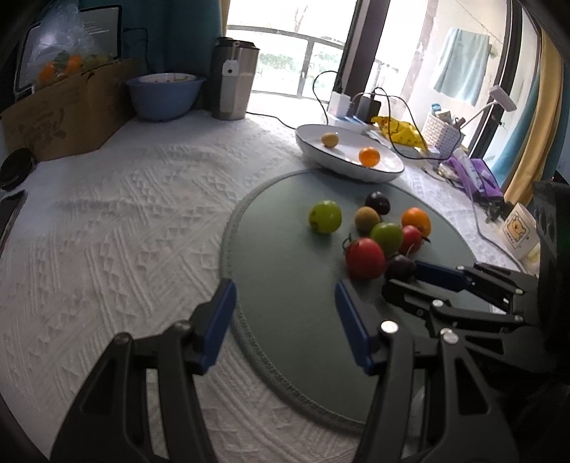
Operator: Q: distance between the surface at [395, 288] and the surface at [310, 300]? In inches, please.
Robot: roughly 2.5 in
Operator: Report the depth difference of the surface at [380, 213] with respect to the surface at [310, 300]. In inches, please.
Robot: Around 3.0 in deeper.
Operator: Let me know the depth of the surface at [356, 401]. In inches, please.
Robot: Maybe 3.8 in.
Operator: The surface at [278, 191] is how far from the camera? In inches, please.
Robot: Looks like 9.0 in.
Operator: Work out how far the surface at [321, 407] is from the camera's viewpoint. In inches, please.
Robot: The surface at [321, 407] sits about 3.7 in away.
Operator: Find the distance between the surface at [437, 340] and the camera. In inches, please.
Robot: Somewhere near 2.6 in.
